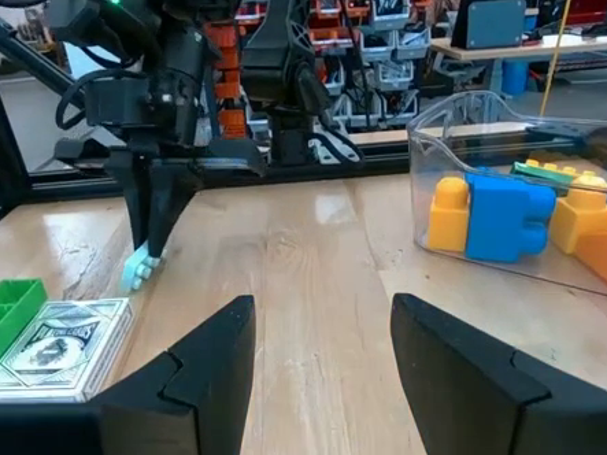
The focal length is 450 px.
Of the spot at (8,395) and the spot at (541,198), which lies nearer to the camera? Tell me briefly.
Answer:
That's the spot at (8,395).
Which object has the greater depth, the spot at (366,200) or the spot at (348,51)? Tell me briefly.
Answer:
It would be the spot at (348,51).
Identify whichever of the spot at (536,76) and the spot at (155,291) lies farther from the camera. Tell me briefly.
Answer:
The spot at (536,76), it's more distant.
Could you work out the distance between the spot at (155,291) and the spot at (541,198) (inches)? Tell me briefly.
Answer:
~12.3 inches
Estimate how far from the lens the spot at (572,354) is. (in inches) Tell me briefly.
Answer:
Roughly 11.0 inches from the viewpoint.
